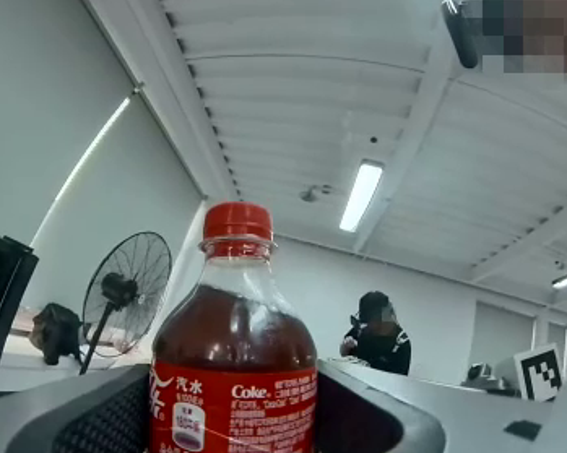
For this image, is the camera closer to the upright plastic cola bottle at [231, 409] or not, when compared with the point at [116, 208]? yes
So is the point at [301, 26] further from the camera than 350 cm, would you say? no
